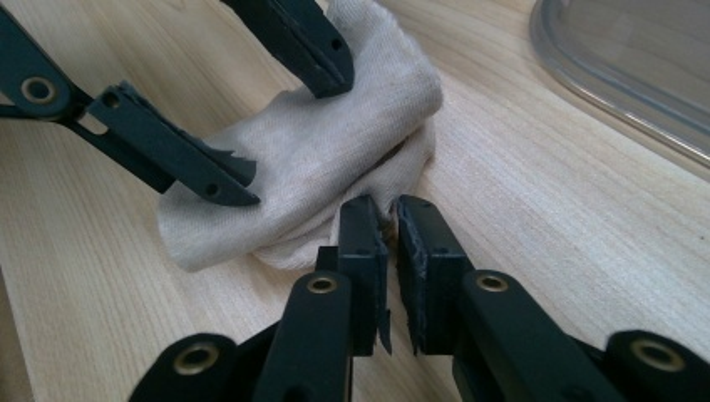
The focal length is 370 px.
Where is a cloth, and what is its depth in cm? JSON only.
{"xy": [339, 148], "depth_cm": 8.6}
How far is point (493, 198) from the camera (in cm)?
11.3
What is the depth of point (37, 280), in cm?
13.7
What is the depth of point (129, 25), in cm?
19.5
